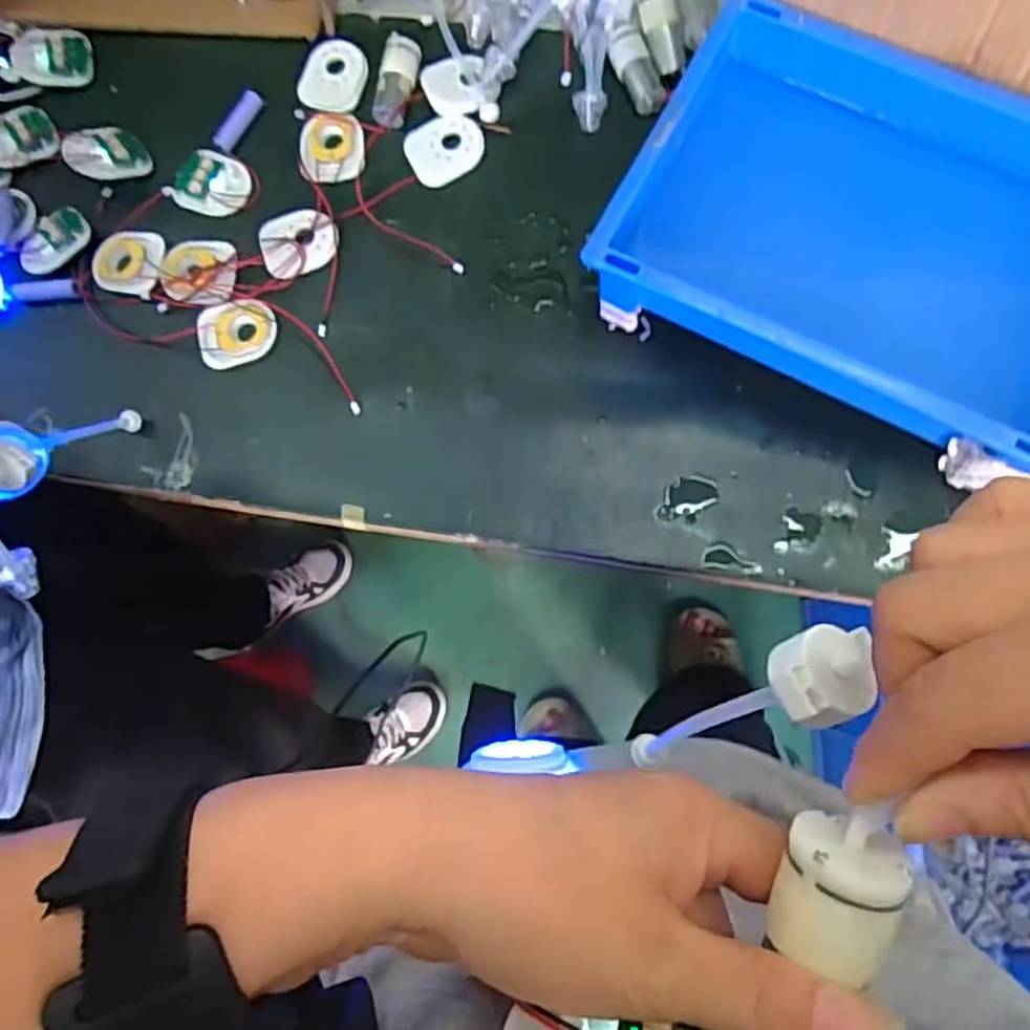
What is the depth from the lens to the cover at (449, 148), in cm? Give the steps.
Opposite edges: (410, 168), (481, 129)
True size parallel to the image plane ≈ 6.2 cm
Size in pixels = √((481 - 410)² + (168 - 129)²) = 81 px
Focal length ≈ 760 px
Depth = focal length · true size / size in pixels = 760 · 6.2 / 81 = 58.2 cm
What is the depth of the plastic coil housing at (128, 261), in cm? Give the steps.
Opposite edges: (91, 263), (162, 263)
True size parallel to the image plane ≈ 5.5 cm
Size in pixels = 162 - 91 = 71 px
Depth = focal length · true size / size in pixels = 760 · 5.5 / 71 = 58.9 cm
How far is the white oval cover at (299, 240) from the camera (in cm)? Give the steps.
Opposite edges: (258, 240), (340, 240)
True size parallel to the image plane ≈ 6.2 cm
Size in pixels = 340 - 258 = 82 px
Depth = focal length · true size / size in pixels = 760 · 6.2 / 82 = 57.5 cm
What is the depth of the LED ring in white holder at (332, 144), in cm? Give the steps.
Opposite edges: (331, 113), (331, 184)
True size parallel to the image plane ≈ 5.4 cm
Size in pixels = 184 - 113 = 71 px
Depth = focal length · true size / size in pixels = 760 · 5.4 / 71 = 57.8 cm
